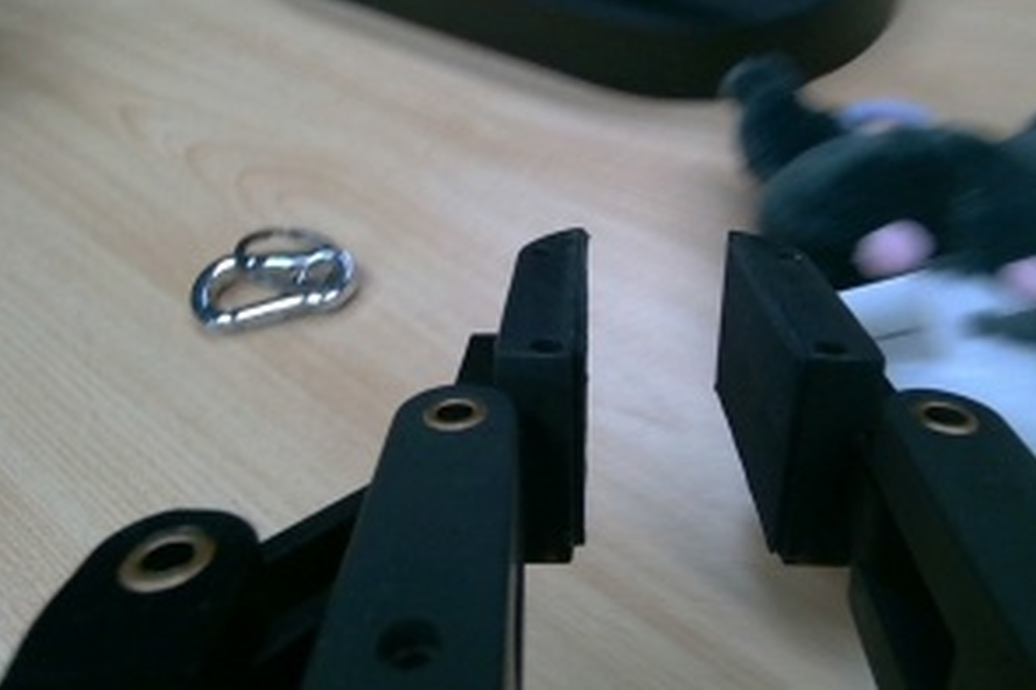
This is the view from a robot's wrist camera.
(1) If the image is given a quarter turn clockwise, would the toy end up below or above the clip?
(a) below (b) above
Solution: (a) below
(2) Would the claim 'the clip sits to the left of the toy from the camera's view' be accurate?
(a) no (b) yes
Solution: (b) yes
